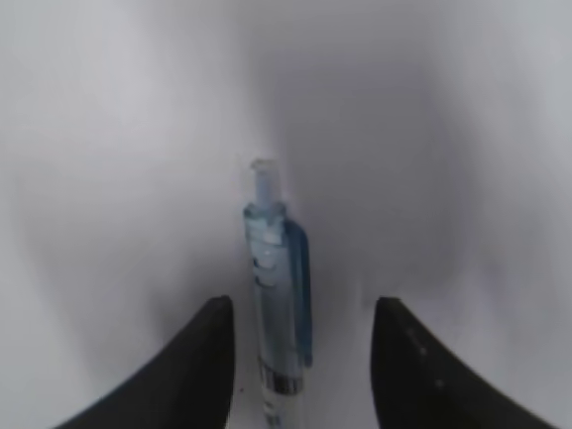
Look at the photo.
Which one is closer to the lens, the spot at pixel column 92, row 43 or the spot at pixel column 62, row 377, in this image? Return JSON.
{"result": "spot at pixel column 92, row 43"}

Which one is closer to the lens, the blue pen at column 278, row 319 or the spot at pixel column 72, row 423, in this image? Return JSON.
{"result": "spot at pixel column 72, row 423"}

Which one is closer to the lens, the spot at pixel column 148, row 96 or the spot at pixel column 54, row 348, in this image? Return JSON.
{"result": "spot at pixel column 148, row 96"}

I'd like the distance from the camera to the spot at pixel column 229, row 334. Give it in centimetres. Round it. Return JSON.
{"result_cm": 11}

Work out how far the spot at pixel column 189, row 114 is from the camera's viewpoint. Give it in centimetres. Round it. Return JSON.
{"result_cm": 11}

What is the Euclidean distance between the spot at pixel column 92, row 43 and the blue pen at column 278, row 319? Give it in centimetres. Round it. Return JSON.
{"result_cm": 8}

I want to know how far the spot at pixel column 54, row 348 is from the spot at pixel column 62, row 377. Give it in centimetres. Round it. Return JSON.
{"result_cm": 1}

